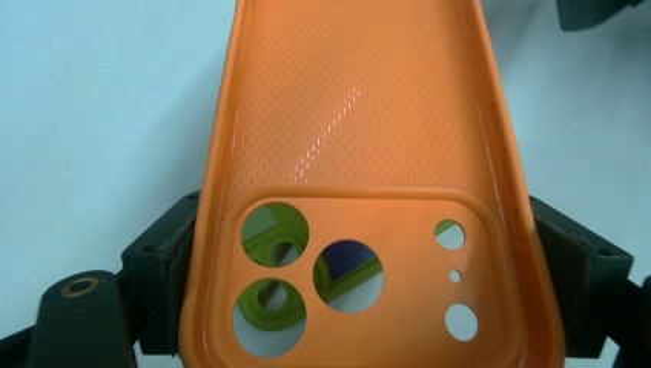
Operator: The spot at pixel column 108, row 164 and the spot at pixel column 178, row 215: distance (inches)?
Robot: 5.2 in
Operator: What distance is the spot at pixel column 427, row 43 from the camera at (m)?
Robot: 0.097 m
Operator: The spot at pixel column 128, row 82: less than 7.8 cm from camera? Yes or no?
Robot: no
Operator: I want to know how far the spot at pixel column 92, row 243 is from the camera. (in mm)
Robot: 157 mm
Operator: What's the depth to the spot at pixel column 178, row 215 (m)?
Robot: 0.070 m
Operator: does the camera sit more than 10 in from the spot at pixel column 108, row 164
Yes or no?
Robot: no
